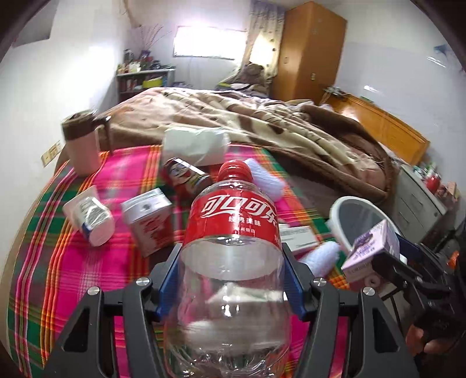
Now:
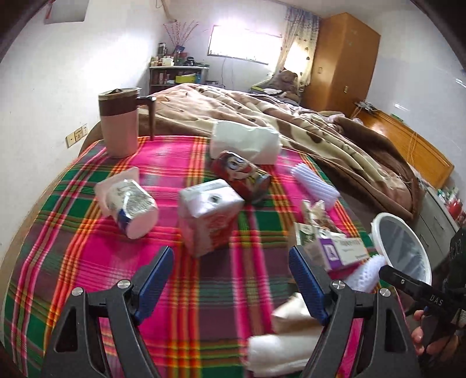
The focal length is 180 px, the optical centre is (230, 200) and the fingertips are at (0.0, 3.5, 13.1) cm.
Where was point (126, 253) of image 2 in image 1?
[93, 258]
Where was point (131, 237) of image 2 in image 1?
[95, 245]
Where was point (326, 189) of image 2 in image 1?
[271, 182]
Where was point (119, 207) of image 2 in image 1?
[82, 222]
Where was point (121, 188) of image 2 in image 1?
[84, 205]
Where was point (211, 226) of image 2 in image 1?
[148, 230]
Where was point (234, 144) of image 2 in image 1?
[182, 150]
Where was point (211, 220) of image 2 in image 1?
[146, 225]
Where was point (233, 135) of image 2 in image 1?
[181, 142]
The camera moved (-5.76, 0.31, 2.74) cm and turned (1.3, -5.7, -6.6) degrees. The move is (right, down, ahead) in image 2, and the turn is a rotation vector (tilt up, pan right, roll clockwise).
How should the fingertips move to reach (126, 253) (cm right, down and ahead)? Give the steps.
Match in image 1: (93, 258)
Lens distortion: too large to triangulate
Depth by eye ≈ 16.9 cm
Right of the camera ≈ -11.5 cm
Down from the camera ≈ 5.8 cm
Offset = (right, down, depth) − fingertips = (-11.5, 5.8, 16.9) − (0.0, 3.5, 13.1) = (-11.5, 2.3, 3.8) cm
Would the fingertips close on that exact spot? no
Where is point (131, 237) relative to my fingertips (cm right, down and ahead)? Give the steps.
Match in image 1: (95, 245)
Lens distortion: too large to triangulate
Depth by eye ≈ 17.1 cm
Right of the camera ≈ -10.8 cm
Down from the camera ≈ 4.1 cm
Offset = (right, down, depth) − fingertips = (-10.8, 4.1, 17.1) − (0.0, 3.5, 13.1) = (-10.8, 0.6, 4.0) cm
Would the fingertips close on that exact spot? no
